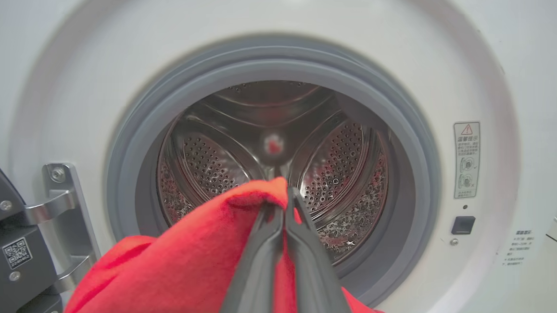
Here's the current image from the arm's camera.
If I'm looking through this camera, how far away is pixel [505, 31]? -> 17.2cm
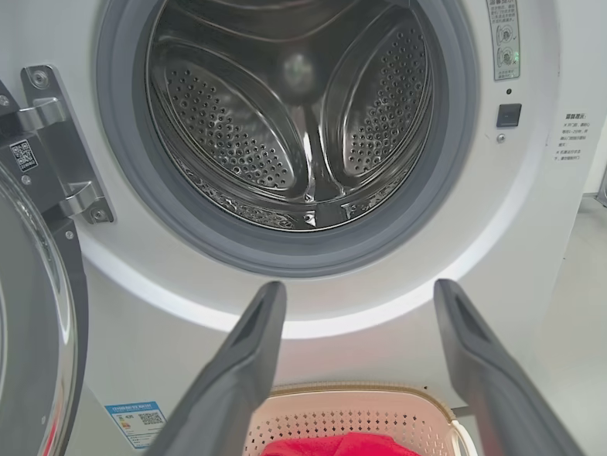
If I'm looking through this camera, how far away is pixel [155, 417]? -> 49.5cm
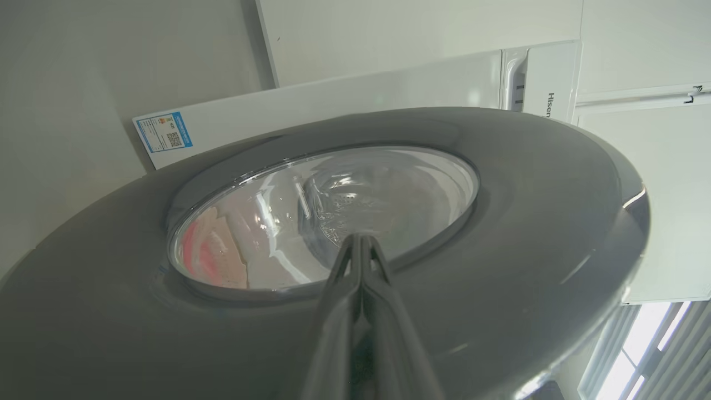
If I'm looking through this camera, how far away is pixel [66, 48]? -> 41.5cm
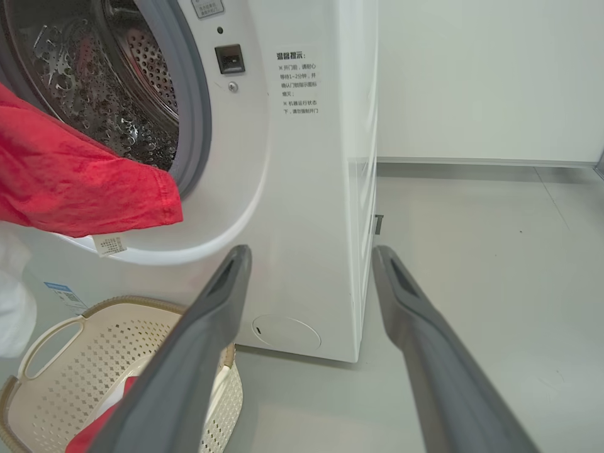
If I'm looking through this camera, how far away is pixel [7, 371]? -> 56.0cm
